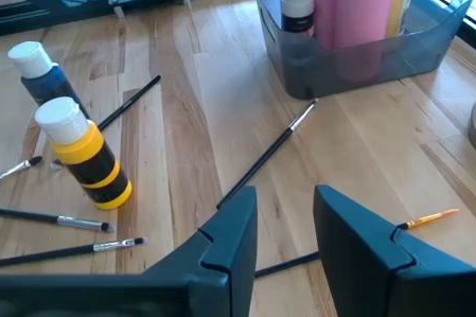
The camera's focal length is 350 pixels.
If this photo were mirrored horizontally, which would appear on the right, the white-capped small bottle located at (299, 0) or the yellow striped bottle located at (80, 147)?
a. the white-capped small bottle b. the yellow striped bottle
b

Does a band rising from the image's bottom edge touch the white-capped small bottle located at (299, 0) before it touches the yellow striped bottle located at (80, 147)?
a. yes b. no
b

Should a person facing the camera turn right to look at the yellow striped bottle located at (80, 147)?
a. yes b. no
a

